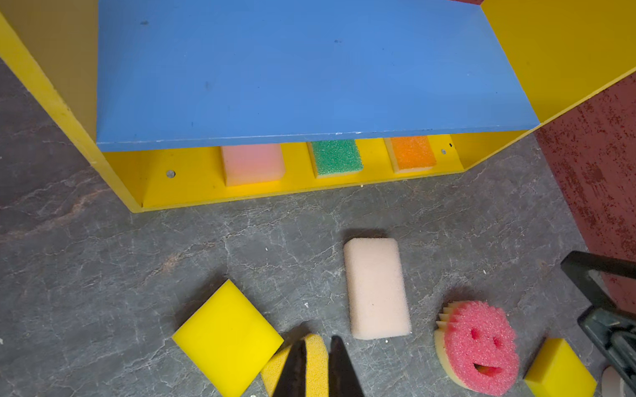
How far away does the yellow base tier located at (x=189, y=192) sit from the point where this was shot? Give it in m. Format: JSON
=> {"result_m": 0.335}
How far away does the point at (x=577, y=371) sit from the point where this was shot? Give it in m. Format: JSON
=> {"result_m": 0.401}
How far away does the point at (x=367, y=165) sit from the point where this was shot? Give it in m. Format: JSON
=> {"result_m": 0.429}
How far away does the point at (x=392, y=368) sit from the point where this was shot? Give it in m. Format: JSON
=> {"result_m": 0.352}
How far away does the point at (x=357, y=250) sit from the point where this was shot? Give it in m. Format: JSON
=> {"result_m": 0.361}
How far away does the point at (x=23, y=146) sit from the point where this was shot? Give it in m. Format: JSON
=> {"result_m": 0.307}
